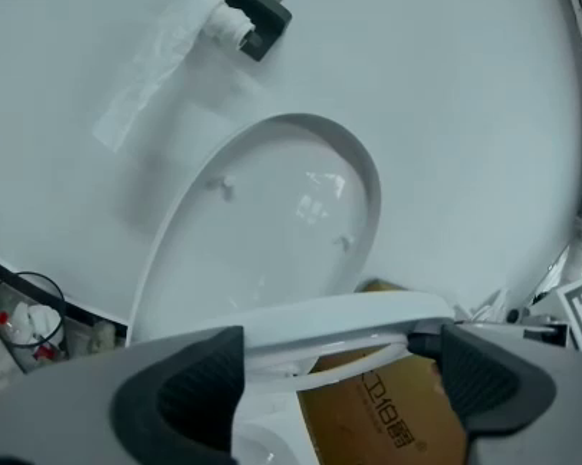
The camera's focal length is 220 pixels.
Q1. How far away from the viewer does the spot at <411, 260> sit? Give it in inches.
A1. About 32 inches

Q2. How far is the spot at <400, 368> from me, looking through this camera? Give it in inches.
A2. About 22 inches

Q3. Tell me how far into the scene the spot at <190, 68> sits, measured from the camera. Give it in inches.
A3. About 15 inches

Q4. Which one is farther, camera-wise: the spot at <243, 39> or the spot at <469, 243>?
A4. The spot at <469, 243>

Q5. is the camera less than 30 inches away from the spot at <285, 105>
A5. Yep

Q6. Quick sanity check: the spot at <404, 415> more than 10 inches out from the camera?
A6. Yep

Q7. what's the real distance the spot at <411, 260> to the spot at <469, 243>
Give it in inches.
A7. About 16 inches

